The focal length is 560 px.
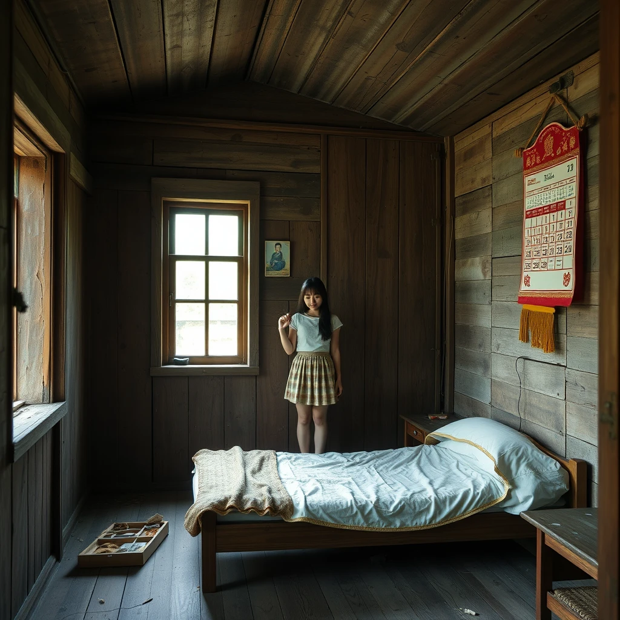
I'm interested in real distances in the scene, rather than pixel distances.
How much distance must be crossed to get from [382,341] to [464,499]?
66.6 inches

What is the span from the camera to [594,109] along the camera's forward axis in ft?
9.16

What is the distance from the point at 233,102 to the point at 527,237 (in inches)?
92.1

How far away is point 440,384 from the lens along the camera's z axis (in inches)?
175

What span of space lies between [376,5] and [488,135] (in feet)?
4.48

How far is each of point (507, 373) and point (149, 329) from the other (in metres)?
2.50

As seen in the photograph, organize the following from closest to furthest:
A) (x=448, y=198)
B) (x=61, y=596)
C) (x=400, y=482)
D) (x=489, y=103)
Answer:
(x=61, y=596) < (x=400, y=482) < (x=489, y=103) < (x=448, y=198)

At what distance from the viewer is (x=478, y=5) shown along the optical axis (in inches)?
105

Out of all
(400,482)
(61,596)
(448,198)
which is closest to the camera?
(61,596)

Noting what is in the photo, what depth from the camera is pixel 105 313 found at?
13.2 feet

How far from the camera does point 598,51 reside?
9.25ft

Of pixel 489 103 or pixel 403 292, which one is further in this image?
pixel 403 292

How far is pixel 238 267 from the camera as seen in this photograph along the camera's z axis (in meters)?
4.29

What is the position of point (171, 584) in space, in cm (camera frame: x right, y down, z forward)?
(-67, 134, 273)

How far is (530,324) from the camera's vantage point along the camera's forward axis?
328 cm

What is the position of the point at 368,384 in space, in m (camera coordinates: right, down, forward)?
(0.46, 0.58, 4.39)

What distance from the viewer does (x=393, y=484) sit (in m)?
3.08

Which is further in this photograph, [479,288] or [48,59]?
[479,288]

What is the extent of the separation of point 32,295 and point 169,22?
5.26ft

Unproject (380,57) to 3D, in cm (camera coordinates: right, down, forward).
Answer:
(43, -154, 344)

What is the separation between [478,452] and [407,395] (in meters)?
1.19

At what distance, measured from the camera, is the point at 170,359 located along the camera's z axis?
4.20 meters
